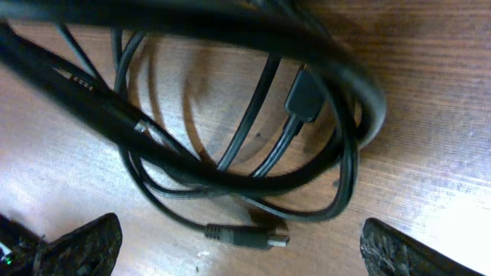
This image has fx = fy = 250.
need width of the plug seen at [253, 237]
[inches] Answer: About 0.5 inches
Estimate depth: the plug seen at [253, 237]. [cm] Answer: About 15.1 centimeters
